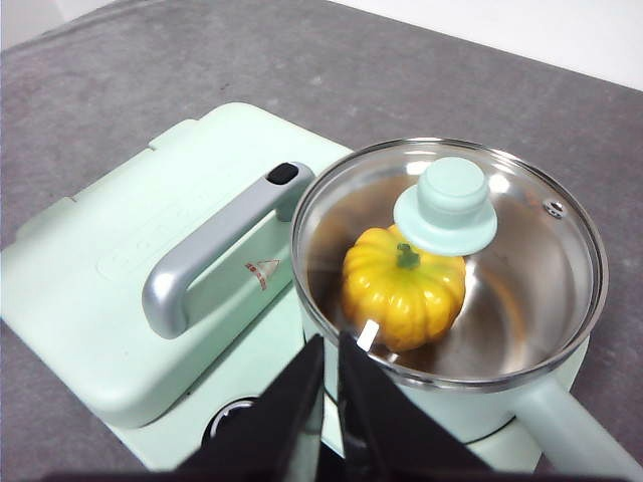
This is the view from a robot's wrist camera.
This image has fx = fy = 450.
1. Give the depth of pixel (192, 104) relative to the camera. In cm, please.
57.3 centimeters
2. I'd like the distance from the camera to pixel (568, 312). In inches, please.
8.9 inches
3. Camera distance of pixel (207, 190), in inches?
13.6 inches
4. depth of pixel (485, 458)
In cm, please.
25.1 centimeters
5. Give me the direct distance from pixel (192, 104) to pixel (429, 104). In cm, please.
29.6 centimeters
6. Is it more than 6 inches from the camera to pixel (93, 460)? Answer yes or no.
yes
